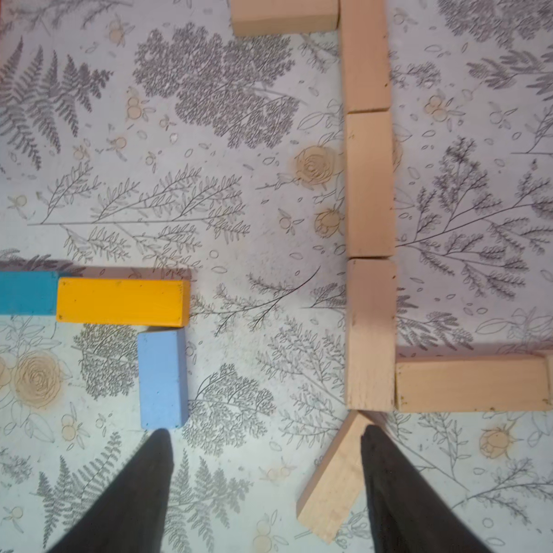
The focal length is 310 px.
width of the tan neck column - 3.1 centimeters
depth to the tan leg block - 19.8 centimeters
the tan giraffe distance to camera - 19.2 centimeters
